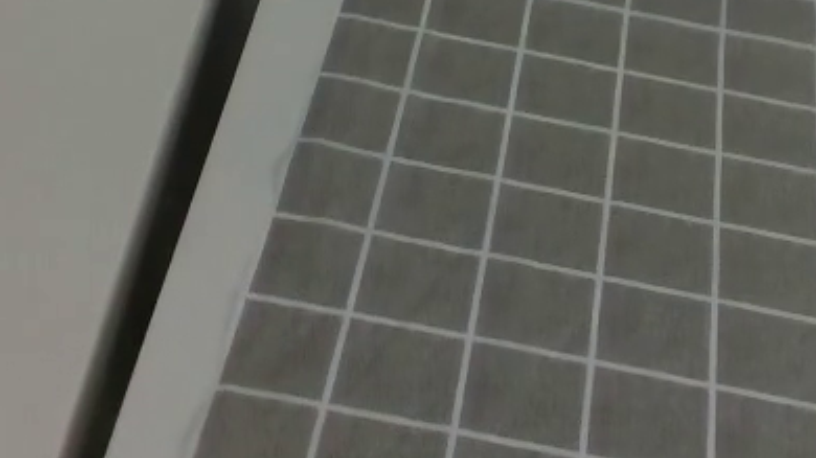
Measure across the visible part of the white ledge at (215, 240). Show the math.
Physical size ~ 3.5 cm
Opposite edges: (184, 230), (260, 255)
Apparent size = sqrt((260 - 184)**2 + (255 - 230)**2) = 80 px
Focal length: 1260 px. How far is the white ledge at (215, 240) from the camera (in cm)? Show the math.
Distance = focal length * physical size / apparent size = 1260 * 3.5 / 80 = 55.1 cm
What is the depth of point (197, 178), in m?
0.596
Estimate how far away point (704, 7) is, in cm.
69.1
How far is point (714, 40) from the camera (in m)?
0.674
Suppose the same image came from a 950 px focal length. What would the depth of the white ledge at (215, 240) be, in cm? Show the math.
Distance = focal length * physical size / apparent size = 950 * 3.5 / 80 = 41.6 cm
